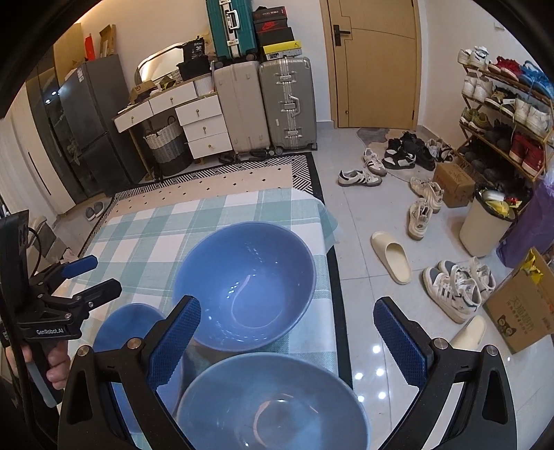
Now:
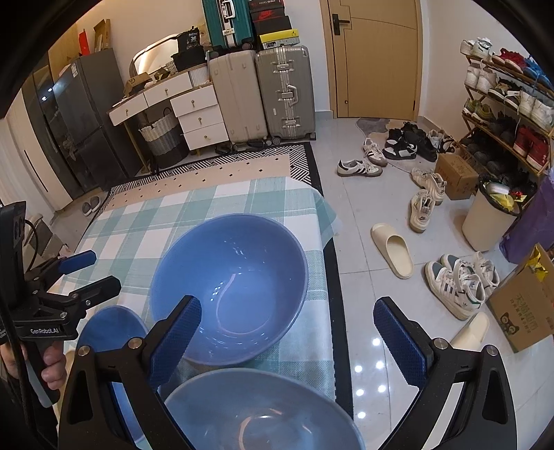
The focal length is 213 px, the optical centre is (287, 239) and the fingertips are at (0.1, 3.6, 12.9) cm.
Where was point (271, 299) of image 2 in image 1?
[282, 297]
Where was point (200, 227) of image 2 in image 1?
[216, 234]
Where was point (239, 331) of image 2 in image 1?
[253, 325]
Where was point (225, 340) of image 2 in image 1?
[241, 333]
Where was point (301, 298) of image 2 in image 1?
[310, 295]
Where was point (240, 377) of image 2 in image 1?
[258, 360]
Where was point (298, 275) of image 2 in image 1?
[307, 275]
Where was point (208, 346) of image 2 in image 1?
[226, 338]
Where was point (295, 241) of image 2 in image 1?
[304, 245]
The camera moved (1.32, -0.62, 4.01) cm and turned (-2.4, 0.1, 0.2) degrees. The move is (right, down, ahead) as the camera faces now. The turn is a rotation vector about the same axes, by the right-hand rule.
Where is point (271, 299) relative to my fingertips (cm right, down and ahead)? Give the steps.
Match in image 1: (282, 297)
Lens distortion: small
Without the rotation = (282, 297) rotated by (2.4, -0.1, -0.2) degrees = (282, 288)
Disparity in x = 282 − 271 = 11 px
Pixels from centre = 282 − 287 = -5 px
Depth = (focal length × move right − pixels from centre × move ahead) / disparity = (213 × 1.32 − (-5) × 4.01) / 11 = (281.16 − (-20.05)) / 11 = 301.21 / 11 = 27.4 cm
Right of the camera ≈ -2.1 cm
Down from the camera ≈ 8.0 cm
From the fingertips = (right, down, depth) − fingertips = (-2.1, 8.0, 27.4) − (0.1, 3.6, 12.9) = (-2.2, 4.4, 14.5) cm
Between the fingers? no
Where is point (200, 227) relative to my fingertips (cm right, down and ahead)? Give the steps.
Match in image 1: (216, 234)
Lens distortion: too large to triangulate
Estimated depth ≈ 27.5 cm
Right of the camera ≈ -11.9 cm
Down from the camera ≈ -1.6 cm
From the fingertips = (right, down, depth) − fingertips = (-11.9, -1.6, 27.5) − (0.1, 3.6, 12.9) = (-12.0, -5.2, 14.6) cm
Between the fingers? no
